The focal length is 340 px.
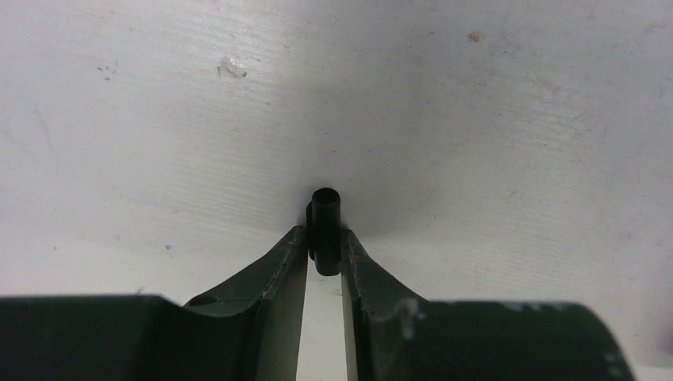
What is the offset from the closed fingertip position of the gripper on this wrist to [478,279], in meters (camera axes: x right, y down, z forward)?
(0.075, 0.024, 0.015)

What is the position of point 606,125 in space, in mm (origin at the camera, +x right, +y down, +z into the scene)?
(88, -22, 110)

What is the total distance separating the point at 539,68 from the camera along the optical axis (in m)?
0.099

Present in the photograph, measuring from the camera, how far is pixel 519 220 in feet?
0.454

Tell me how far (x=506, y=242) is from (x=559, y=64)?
0.076 metres

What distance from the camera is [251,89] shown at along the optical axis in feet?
0.360

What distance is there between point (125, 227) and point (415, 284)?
14.0 centimetres

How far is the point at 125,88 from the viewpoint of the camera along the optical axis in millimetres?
112

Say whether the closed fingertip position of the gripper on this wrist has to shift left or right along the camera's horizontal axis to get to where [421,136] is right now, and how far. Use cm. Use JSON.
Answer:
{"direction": "right", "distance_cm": 3.5}

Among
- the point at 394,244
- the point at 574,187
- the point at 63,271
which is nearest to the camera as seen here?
the point at 574,187

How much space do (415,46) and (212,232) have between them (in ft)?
0.375

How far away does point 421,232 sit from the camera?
0.480 feet

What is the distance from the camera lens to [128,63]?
0.106 metres

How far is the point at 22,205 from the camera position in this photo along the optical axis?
0.499ft

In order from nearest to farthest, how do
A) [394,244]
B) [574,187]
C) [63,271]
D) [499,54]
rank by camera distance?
[499,54] → [574,187] → [394,244] → [63,271]

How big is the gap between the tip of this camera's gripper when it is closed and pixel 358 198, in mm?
25

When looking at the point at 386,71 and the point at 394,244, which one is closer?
the point at 386,71

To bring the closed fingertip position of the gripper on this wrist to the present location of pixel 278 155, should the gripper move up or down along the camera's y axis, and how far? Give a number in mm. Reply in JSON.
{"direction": "up", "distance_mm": 31}

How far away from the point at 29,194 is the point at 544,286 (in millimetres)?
239

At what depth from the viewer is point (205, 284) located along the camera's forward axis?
0.182 meters

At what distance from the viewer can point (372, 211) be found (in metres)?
0.140

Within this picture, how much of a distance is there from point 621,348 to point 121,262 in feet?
0.916

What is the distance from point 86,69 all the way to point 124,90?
0.012 metres

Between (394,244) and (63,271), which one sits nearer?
(394,244)

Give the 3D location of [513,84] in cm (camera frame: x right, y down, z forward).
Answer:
(5.4, -3.3, 10.3)

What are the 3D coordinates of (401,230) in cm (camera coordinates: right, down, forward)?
(2.8, 1.5, 14.7)

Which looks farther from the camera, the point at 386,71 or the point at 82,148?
the point at 82,148
